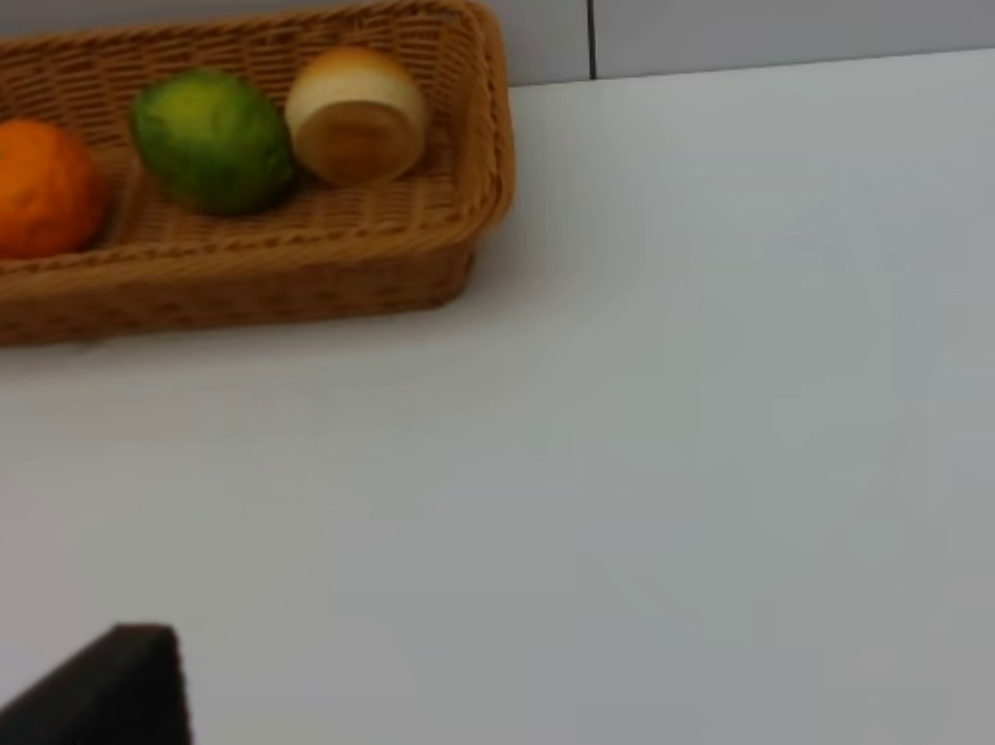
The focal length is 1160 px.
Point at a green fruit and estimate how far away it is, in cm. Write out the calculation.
Location: (212, 138)
Opposite edges: (153, 174), (277, 112)
Size in the image = √((277 − 153)² + (174 − 112)²) = 139 px
True size ≈ 6.6 cm
Distance from the camera = focal length × true size ÷ size in the image = 1160 × 6.6 ÷ 139 = 55.1 cm
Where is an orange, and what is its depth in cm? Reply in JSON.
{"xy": [30, 187], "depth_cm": 55.3}
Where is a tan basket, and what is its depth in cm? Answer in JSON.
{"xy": [336, 251], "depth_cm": 49.2}
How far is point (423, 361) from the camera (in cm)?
52.4
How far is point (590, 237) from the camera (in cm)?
57.9
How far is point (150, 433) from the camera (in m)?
0.504
